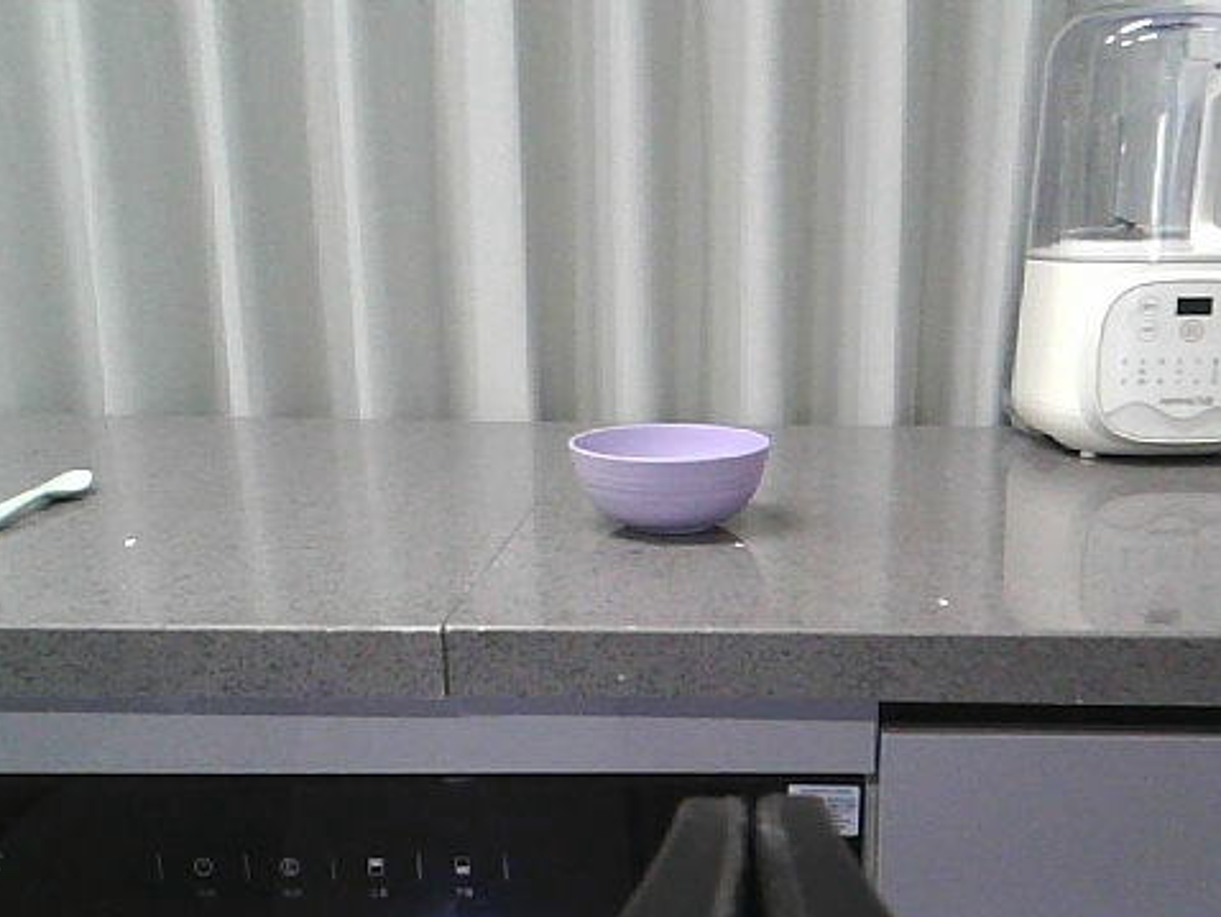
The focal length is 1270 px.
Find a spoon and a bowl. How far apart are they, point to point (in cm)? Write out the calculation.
Spoon: pixel (72, 484), depth ≈ 90.3 cm
Bowl: pixel (673, 478), depth ≈ 77.6 cm
Difference across the image ≈ 43.1 cm
Depth difference = 90.3 - 77.6 = 12.7 cm
Straight-line distance = sqrt(difference across the image^2 + depth difference^2) = sqrt(43.1^2 + 12.7^2) = 44.9 cm
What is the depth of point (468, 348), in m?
1.261
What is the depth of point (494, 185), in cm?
119.6
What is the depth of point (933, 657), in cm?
64.7
